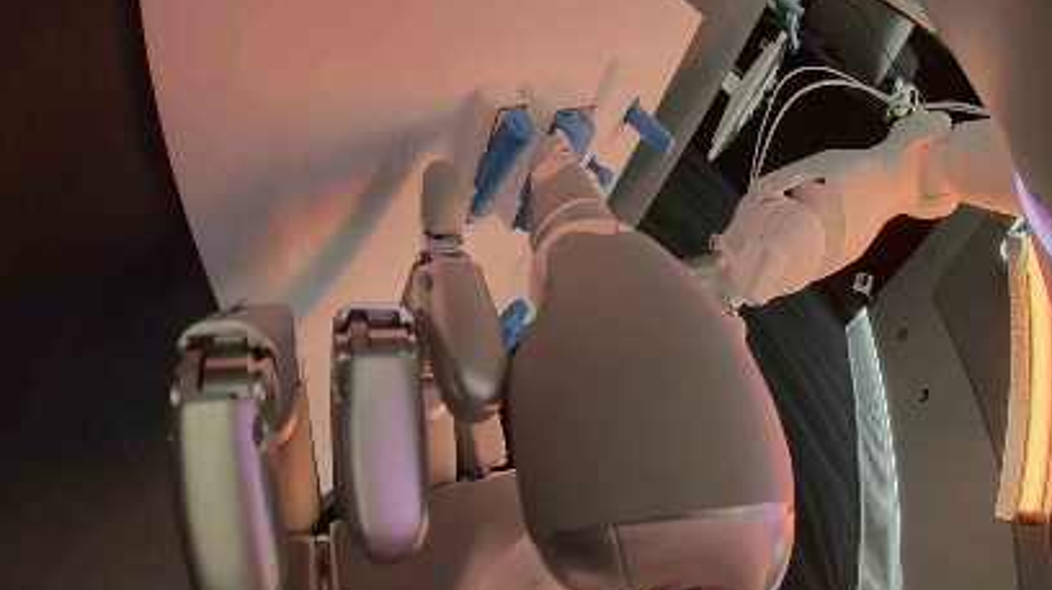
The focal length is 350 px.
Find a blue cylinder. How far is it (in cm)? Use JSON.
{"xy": [514, 135], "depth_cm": 13.6}
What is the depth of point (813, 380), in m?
1.387
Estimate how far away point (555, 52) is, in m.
0.160
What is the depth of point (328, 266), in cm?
13.3
